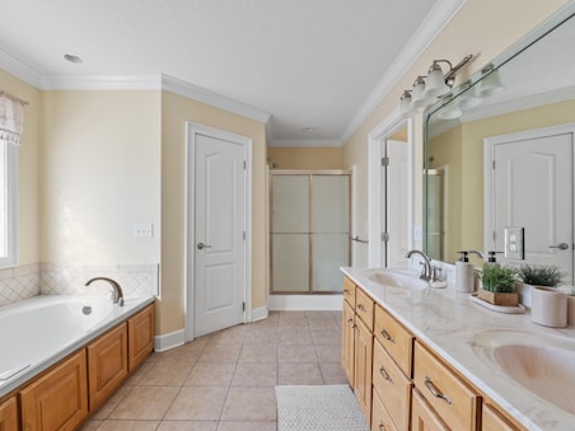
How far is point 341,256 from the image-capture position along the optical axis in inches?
159

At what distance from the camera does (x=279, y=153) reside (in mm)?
4577

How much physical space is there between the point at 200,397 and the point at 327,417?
839 mm

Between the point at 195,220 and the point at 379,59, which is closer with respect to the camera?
the point at 379,59

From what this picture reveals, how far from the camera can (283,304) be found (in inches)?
149

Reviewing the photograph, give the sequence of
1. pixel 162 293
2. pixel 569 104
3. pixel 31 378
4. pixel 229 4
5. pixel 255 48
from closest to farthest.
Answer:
pixel 569 104
pixel 31 378
pixel 229 4
pixel 255 48
pixel 162 293

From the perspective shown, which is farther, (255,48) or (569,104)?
(255,48)

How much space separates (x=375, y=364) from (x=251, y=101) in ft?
8.65

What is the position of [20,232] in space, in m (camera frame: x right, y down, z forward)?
(-2.18, 0.14, 2.33)

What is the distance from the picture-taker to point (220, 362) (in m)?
2.35

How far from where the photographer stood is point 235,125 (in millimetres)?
3166

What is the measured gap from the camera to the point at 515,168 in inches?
50.1

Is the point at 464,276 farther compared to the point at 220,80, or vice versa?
the point at 220,80

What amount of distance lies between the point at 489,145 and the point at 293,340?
89.2 inches

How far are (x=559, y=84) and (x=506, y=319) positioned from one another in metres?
0.86

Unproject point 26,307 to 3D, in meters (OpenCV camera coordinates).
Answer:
(-1.98, 0.70, 2.14)

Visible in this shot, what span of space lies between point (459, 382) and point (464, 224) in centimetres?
104

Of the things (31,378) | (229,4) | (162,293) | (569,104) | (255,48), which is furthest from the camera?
(162,293)

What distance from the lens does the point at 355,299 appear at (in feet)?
5.95

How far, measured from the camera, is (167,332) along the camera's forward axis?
8.53 ft

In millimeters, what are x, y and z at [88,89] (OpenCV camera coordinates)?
(-1746, -1095, 2551)

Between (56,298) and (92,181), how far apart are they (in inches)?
40.4

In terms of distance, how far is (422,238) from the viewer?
202 cm
